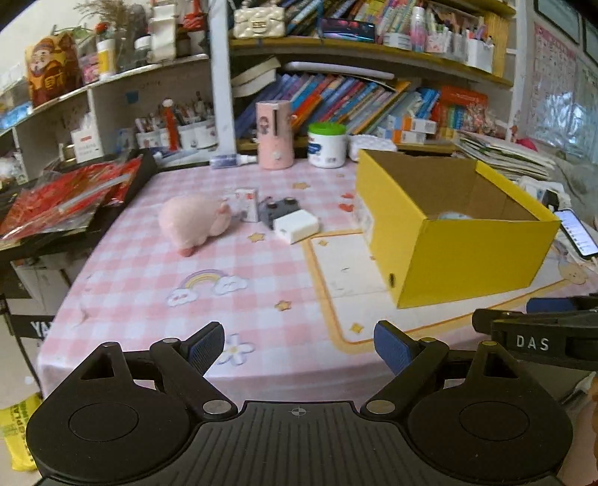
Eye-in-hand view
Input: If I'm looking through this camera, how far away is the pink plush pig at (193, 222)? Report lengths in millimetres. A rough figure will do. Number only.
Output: 368
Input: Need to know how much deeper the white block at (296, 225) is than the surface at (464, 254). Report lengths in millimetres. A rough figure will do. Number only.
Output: 141
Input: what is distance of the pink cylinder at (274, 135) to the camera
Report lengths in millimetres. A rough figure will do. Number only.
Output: 598
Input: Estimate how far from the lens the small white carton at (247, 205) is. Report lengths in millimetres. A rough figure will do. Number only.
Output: 438
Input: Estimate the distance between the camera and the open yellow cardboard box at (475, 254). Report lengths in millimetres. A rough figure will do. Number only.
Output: 265
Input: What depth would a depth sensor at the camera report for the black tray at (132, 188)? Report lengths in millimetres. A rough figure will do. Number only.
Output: 555
